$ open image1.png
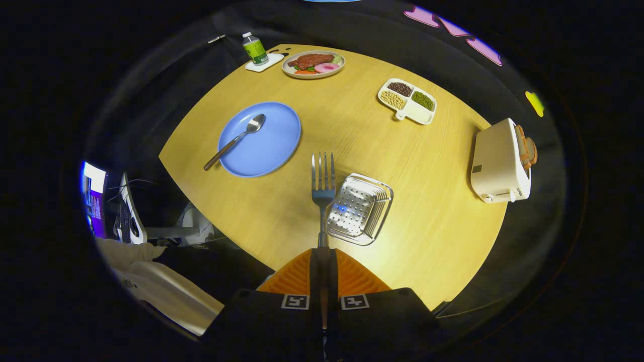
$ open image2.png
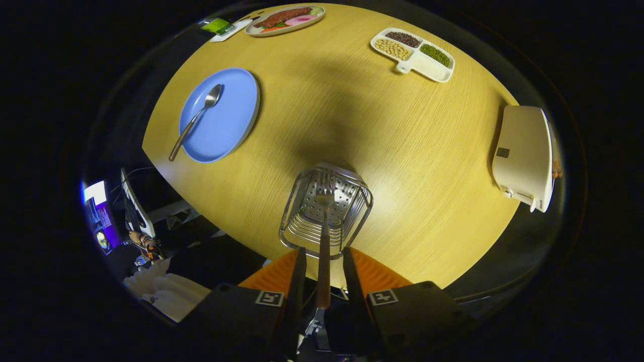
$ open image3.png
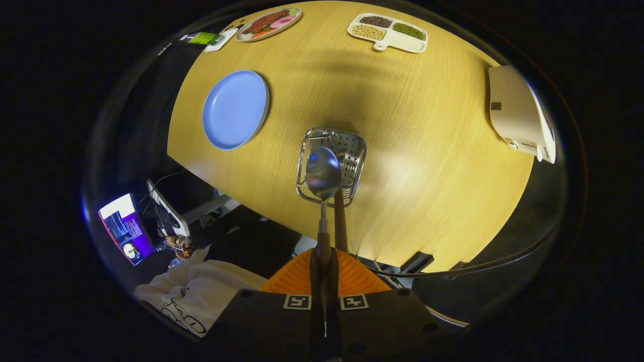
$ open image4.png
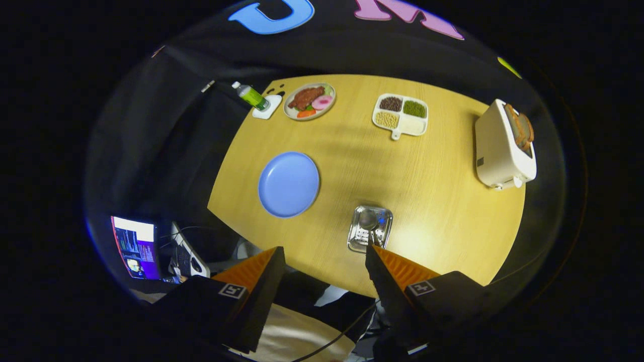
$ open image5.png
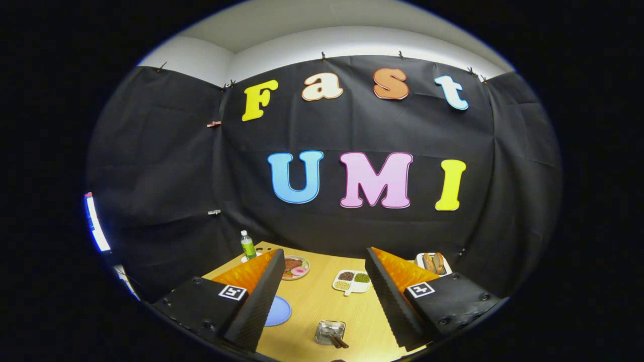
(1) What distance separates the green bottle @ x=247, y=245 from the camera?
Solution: 71.9 centimetres, roughly.
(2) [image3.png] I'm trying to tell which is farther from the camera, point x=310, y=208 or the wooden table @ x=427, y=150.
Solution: Point x=310, y=208 sits farther back.
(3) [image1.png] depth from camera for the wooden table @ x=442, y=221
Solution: Around 29.4 centimetres.
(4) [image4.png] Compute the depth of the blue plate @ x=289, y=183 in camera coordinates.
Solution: 46.7 centimetres, roughly.
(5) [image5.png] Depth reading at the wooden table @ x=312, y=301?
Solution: About 48.1 centimetres.
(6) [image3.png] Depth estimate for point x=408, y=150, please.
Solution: Approximately 24.8 centimetres.
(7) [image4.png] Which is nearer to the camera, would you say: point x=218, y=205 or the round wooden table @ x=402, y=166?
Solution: The round wooden table @ x=402, y=166.
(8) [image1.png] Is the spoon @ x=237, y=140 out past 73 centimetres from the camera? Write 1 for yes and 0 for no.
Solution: 0
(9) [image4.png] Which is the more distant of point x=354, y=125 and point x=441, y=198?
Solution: Point x=354, y=125 is deeper.
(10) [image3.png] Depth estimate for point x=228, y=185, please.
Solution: About 37.6 centimetres.
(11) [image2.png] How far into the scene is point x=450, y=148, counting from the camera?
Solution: Maybe 21.2 centimetres.
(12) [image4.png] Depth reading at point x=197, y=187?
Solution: Roughly 85.6 centimetres.
